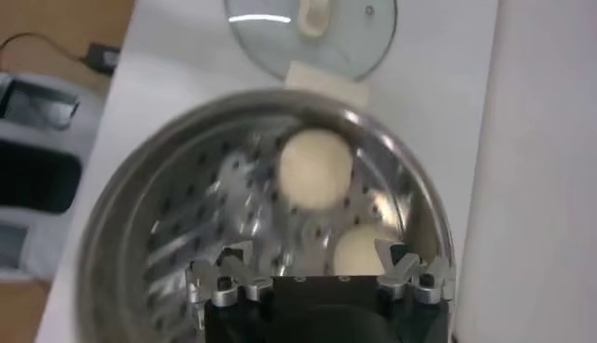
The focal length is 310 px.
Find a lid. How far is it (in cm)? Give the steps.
Location: (354, 37)
Edge pixels: (237, 40), (391, 40)
Size in pixels = 391 - 237 = 154 px
True size ~ 25.3 cm
Distance = focal length * true size / size in pixels = 310 * 25.3 / 154 = 50.9 cm
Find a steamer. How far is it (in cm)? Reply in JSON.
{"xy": [140, 200], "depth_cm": 27.7}
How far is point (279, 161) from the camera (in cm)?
31.3
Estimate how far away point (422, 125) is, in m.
0.513
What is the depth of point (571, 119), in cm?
52.8
